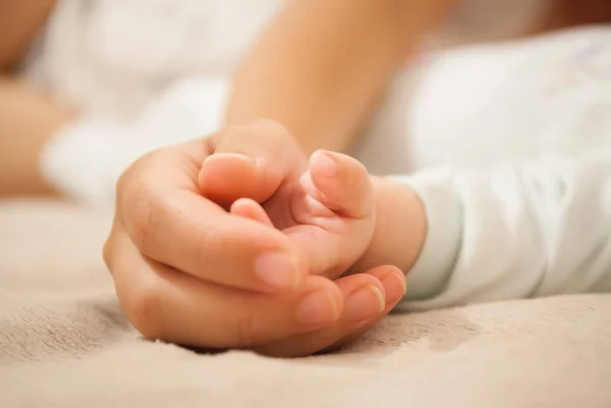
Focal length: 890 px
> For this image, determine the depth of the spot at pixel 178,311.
11.7 inches
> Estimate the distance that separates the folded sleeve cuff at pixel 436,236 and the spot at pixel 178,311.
4.7 inches
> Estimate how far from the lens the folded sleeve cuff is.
14.3 inches
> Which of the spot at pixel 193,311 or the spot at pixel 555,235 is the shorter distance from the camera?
The spot at pixel 193,311
